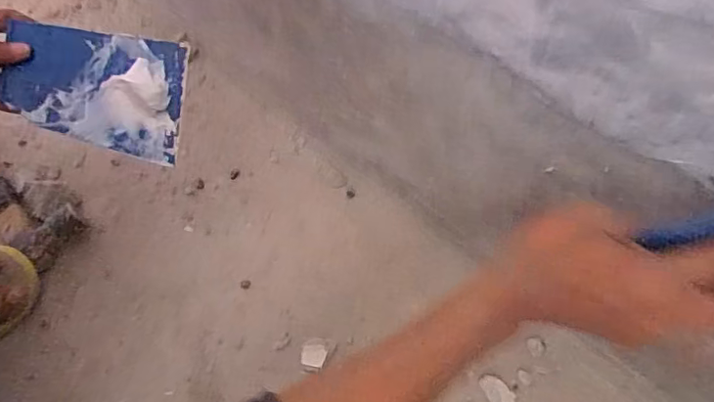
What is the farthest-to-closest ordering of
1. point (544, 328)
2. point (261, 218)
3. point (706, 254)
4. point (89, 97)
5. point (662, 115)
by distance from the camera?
point (261, 218)
point (544, 328)
point (89, 97)
point (662, 115)
point (706, 254)

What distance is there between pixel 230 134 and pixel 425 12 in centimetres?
35.8

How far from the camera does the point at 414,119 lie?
1.567 ft

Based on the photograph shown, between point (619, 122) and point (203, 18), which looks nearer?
point (619, 122)

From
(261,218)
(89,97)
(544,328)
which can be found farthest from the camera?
(261,218)

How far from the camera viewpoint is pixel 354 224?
0.613 meters

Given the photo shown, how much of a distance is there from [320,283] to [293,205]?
0.100 m

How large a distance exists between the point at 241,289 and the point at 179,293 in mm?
66

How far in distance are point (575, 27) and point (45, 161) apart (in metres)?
0.604

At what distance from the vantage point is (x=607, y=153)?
0.349 metres

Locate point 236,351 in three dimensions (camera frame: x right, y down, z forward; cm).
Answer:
(-12.2, 15.1, 55.2)

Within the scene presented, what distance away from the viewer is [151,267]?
0.591 m

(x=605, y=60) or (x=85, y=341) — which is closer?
(x=605, y=60)

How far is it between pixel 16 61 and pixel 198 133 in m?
0.240

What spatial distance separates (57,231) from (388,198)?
36.6cm

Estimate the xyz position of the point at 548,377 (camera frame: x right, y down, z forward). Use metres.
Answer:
(0.184, 0.169, 0.534)

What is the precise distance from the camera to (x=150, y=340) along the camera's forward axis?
21.85 inches

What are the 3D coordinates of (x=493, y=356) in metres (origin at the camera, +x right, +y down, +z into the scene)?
(0.132, 0.150, 0.536)

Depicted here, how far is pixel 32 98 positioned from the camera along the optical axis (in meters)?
0.451

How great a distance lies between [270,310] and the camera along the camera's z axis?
0.568 meters

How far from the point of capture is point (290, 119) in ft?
2.178

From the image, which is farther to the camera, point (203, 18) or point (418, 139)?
point (203, 18)

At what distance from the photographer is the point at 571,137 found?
36.2cm
